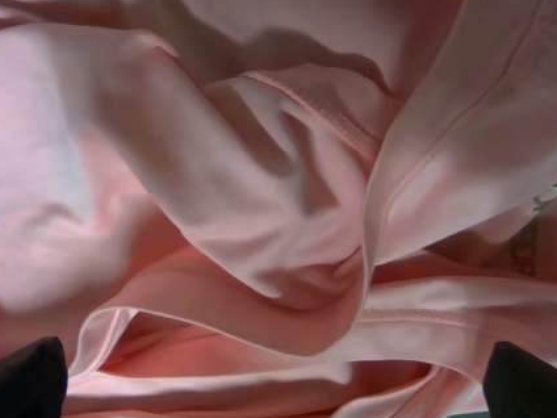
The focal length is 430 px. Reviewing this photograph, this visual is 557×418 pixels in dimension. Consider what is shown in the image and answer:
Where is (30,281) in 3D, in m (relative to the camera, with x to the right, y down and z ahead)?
(-0.098, 0.029, 0.166)

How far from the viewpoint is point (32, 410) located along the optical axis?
82mm

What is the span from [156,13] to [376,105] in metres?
0.070

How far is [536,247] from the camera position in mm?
149

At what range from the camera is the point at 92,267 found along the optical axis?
162mm

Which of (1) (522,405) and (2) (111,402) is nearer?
(1) (522,405)

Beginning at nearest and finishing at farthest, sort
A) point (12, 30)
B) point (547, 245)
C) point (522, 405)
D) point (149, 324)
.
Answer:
1. point (522, 405)
2. point (12, 30)
3. point (547, 245)
4. point (149, 324)

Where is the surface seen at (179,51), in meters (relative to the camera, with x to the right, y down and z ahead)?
(-0.030, -0.047, 0.129)

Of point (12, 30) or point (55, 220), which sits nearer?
point (12, 30)

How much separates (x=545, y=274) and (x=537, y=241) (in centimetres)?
1.3

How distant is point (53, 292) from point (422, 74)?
0.513 ft

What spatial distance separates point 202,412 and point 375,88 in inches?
5.84

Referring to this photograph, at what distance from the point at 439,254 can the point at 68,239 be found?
13.4 cm

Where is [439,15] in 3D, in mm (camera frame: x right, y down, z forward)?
(46, -55, 123)

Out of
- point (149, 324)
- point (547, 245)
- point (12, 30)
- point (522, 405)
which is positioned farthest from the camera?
point (149, 324)

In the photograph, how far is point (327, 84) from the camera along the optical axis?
0.416ft

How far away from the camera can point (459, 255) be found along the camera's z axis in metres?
0.151

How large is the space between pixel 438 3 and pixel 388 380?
14.0 cm

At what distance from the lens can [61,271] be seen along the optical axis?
163 millimetres

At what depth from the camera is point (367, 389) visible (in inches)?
6.99

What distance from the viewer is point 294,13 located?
0.124 metres

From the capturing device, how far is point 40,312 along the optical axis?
0.170 m

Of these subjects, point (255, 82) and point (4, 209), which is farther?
point (4, 209)
